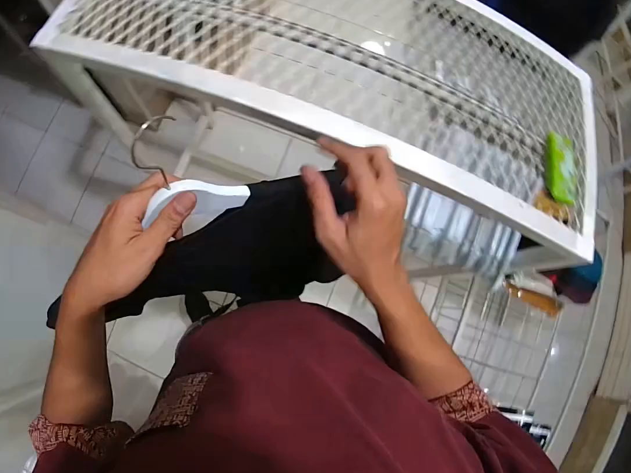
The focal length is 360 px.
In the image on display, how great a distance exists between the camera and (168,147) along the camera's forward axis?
1375 mm

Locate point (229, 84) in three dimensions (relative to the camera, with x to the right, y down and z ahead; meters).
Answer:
(-0.105, -0.192, 0.415)

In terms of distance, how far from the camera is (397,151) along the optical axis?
42.9cm

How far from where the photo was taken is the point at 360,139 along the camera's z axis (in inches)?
16.63

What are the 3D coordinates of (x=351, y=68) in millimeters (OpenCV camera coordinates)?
(56, -228, 457)

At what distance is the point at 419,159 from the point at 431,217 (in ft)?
0.871

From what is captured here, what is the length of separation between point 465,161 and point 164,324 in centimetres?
128.7

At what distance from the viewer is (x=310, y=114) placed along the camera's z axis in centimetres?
41.8

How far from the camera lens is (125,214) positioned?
0.274 m

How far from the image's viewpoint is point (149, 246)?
0.908 ft

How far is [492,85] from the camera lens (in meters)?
0.486

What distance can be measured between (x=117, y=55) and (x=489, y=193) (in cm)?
54.8

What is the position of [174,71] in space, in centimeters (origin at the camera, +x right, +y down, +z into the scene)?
(-18.0, -21.5, 40.7)

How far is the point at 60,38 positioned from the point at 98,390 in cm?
50.9

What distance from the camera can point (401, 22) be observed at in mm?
1217

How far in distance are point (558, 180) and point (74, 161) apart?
1784 mm

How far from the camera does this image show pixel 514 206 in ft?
1.490

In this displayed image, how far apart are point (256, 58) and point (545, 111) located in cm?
48.5
